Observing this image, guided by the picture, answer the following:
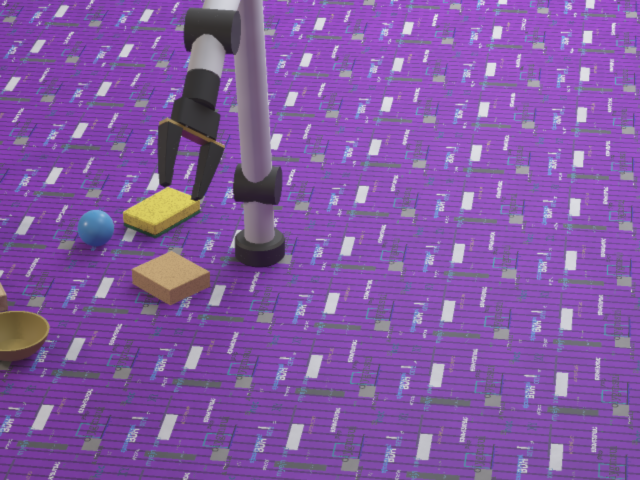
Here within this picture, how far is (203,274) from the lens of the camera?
2.93 meters

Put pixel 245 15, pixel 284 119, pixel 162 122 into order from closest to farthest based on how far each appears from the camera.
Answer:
1. pixel 162 122
2. pixel 245 15
3. pixel 284 119

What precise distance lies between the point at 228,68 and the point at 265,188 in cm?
75.3

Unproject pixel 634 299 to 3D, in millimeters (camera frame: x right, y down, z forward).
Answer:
(467, 88, 2902)

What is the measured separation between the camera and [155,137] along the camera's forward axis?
3.39 m

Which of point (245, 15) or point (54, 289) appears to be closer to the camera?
point (245, 15)

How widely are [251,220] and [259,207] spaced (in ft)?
0.09

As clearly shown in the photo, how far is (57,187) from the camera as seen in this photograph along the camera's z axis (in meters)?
3.23

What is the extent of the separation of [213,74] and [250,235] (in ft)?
1.61

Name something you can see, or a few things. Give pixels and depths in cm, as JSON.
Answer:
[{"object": "box", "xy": [171, 278], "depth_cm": 291.7}]

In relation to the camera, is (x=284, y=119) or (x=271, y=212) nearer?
(x=271, y=212)

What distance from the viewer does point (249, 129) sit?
2882 millimetres

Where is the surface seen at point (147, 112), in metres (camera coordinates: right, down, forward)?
(-0.307, -0.227, 3.480)

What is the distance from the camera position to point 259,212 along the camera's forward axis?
2.96m

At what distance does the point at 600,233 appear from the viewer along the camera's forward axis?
3.08 meters

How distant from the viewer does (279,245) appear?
299.2cm

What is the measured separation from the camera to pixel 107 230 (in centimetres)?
303.3

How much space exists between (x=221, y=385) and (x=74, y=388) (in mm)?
204
